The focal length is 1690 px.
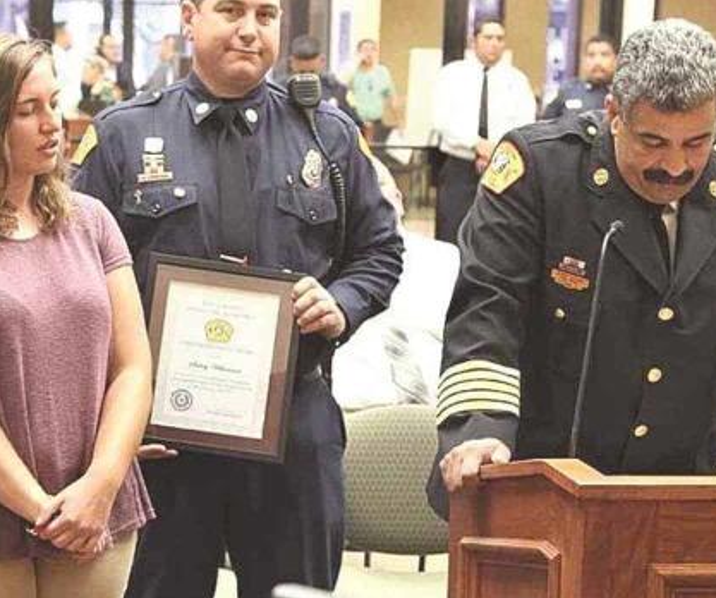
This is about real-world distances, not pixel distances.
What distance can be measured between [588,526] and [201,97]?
1323mm

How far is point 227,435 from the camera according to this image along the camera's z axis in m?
2.81

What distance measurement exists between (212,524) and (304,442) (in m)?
0.22

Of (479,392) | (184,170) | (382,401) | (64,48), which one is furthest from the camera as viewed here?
(64,48)

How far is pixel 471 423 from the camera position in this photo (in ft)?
7.73

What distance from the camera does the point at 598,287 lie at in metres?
2.47

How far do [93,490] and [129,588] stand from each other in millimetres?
500

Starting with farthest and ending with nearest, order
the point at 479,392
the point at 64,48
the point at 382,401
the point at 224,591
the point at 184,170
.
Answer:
the point at 64,48, the point at 382,401, the point at 224,591, the point at 184,170, the point at 479,392

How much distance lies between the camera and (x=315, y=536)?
2919 millimetres

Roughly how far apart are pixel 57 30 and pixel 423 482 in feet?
25.6

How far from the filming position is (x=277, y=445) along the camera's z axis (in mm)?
2799

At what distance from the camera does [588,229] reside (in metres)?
2.50

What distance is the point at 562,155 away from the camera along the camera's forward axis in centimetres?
253

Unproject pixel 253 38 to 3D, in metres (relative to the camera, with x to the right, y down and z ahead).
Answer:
(-0.18, -0.44, 2.83)

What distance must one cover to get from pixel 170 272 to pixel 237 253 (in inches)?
5.0

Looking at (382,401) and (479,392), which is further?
(382,401)

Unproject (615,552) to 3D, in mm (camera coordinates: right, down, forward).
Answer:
(283, 279, 1849)

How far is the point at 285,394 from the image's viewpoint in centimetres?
283

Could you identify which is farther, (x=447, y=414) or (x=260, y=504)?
(x=260, y=504)

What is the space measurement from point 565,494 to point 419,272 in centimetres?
371

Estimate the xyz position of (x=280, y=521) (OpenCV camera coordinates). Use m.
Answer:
(-0.13, 0.38, 2.90)

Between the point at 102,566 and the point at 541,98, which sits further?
the point at 541,98

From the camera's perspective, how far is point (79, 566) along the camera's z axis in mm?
2589
